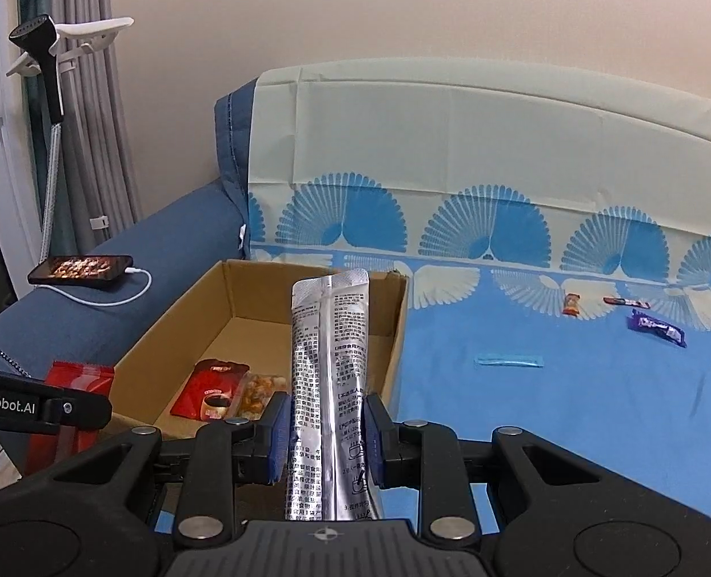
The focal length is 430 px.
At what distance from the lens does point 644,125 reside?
697mm

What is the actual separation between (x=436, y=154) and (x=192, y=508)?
82.8 centimetres

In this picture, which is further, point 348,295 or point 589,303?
point 589,303

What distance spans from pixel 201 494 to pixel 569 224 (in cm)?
88.5

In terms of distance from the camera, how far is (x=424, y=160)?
0.815 metres

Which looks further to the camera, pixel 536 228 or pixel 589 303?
pixel 536 228

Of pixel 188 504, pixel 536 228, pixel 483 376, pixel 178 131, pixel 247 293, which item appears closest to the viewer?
pixel 188 504

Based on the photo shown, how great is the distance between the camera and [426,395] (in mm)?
556

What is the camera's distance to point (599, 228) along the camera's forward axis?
0.783m

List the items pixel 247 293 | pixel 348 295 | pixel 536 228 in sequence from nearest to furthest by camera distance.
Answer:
pixel 348 295 → pixel 247 293 → pixel 536 228

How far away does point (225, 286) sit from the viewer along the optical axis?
64.3 cm

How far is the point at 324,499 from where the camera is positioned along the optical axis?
0.365ft

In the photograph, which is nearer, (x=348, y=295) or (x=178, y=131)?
(x=348, y=295)

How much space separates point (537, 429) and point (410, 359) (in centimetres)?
21.9

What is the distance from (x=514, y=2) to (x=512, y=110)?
0.970ft

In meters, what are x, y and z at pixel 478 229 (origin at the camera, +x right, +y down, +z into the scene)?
(0.250, -0.119, 0.837)

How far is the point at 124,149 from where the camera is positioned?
109.6 cm

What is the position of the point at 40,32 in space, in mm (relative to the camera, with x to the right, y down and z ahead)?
(-631, -539, 576)

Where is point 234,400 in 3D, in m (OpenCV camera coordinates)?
(-0.146, 0.136, 0.491)

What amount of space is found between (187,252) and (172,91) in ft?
2.064

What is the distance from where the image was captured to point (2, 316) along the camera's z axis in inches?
16.54

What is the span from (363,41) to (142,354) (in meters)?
0.823

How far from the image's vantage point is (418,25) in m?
0.832
